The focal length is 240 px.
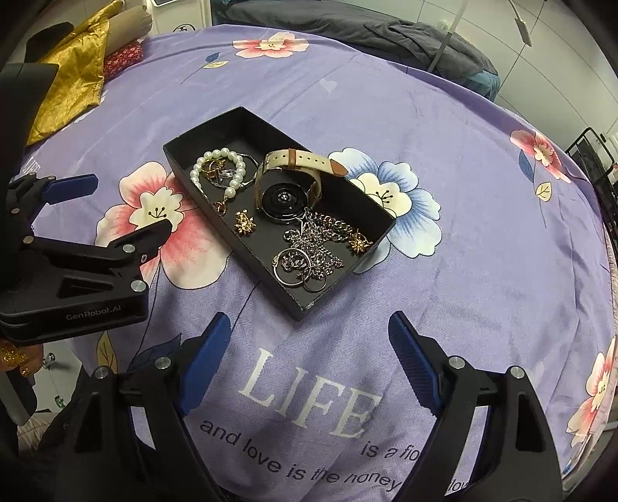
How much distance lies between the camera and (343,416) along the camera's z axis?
131mm

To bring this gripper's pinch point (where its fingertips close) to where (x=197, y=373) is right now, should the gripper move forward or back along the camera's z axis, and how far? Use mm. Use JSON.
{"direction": "back", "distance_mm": 55}

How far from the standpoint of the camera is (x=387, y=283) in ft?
0.58

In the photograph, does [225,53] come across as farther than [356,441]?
Yes

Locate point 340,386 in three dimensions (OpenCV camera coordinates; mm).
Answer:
(22, 92, 141)

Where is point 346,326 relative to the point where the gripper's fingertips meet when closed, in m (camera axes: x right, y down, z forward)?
(0.026, 0.018, 0.032)

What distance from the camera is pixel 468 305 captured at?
0.17m

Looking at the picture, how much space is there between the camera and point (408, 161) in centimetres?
24.3

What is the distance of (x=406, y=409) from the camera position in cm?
13.5

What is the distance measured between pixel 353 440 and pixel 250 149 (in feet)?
0.92

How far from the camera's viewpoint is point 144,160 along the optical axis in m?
0.22

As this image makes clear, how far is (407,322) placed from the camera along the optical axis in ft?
0.34

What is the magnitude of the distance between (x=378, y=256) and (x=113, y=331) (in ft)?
0.77

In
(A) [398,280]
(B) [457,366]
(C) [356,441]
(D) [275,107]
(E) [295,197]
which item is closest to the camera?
(B) [457,366]

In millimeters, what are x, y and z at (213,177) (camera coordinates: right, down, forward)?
(-93, -72, 214)

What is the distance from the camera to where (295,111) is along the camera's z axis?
27.0cm

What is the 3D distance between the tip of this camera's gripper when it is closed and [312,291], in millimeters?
48

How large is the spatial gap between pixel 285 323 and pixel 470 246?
190 mm

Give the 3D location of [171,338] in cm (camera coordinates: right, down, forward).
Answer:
(-10.4, 6.7, 15.1)

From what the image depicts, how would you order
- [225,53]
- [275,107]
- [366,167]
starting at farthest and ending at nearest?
[225,53]
[275,107]
[366,167]

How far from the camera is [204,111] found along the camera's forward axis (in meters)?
0.26

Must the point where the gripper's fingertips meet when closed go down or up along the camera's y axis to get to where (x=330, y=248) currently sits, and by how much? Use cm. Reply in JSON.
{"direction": "up", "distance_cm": 3.8}

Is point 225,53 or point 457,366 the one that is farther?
point 225,53

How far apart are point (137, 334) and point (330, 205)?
196 mm

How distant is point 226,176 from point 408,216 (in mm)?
178

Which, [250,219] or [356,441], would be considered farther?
[250,219]

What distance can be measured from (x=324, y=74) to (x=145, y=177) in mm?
320
